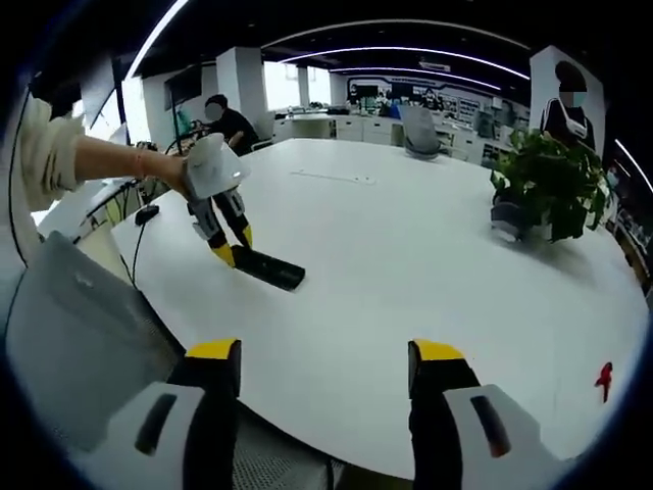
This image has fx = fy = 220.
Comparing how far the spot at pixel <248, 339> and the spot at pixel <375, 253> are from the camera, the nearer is the spot at pixel <248, 339>.
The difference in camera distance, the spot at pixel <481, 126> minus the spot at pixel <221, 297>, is 165.2 cm.
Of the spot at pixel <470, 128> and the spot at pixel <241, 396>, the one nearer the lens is the spot at pixel <241, 396>.
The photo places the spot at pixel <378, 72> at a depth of 427.5 cm.
